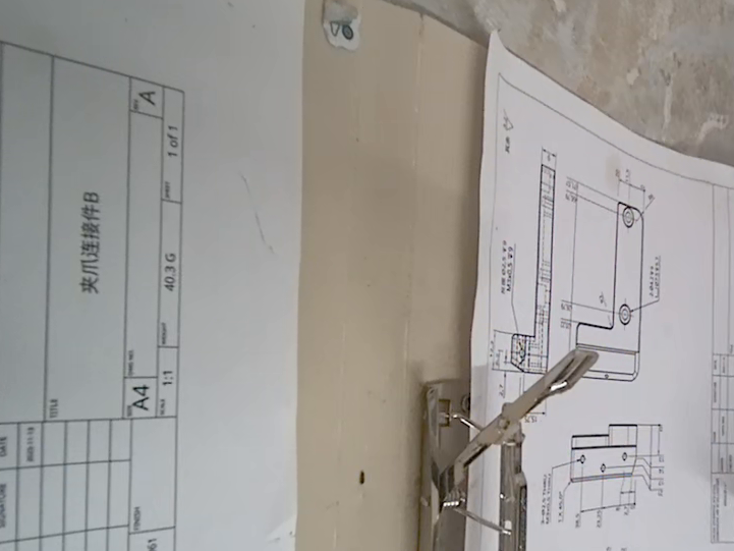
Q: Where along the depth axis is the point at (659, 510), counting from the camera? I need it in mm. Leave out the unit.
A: 289
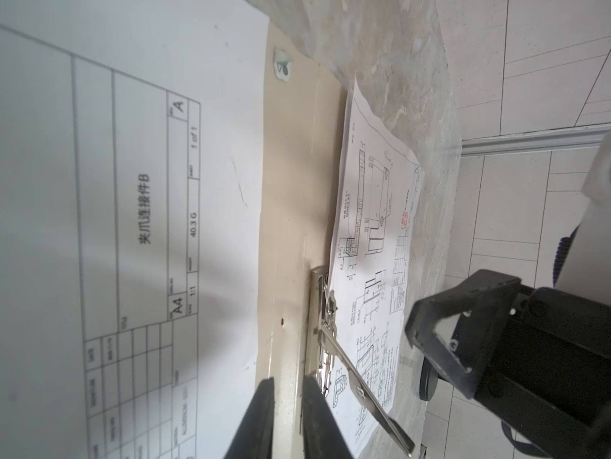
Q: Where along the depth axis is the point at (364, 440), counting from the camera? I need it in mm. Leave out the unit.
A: 258
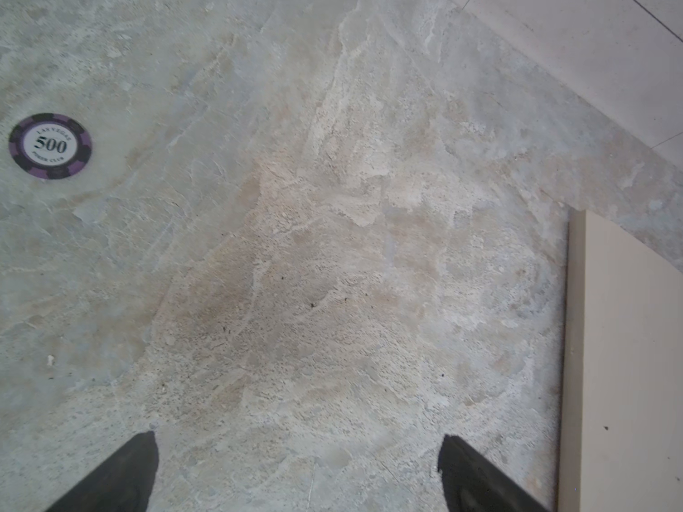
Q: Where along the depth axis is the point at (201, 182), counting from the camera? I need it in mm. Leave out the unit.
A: 194
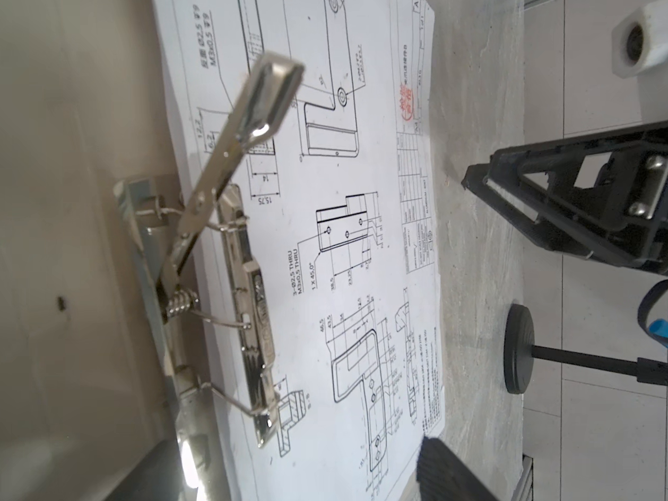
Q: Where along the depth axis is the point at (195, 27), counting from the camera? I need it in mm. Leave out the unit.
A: 109
